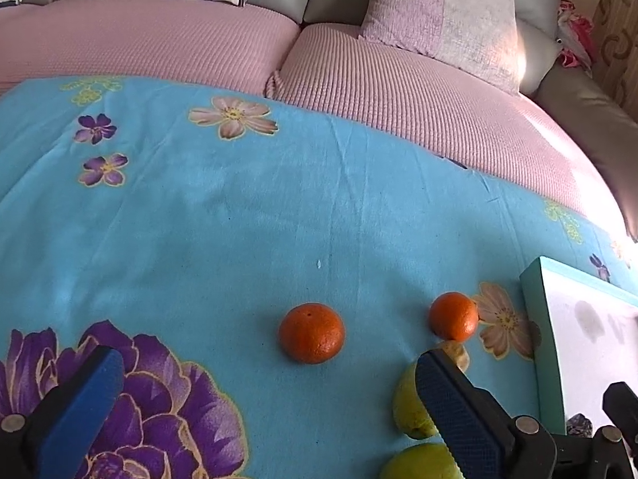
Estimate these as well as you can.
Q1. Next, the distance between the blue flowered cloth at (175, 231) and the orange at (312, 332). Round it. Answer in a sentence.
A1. Going straight from the blue flowered cloth at (175, 231) to the orange at (312, 332) covers 12 centimetres.

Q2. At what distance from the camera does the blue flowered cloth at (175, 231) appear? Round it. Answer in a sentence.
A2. From the viewpoint of this photo, the blue flowered cloth at (175, 231) is 23 centimetres away.

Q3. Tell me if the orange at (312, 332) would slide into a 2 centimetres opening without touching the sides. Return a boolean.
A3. false

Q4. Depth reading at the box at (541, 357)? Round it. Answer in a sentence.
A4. From where the picture was taken, the box at (541, 357) is about 20 centimetres away.

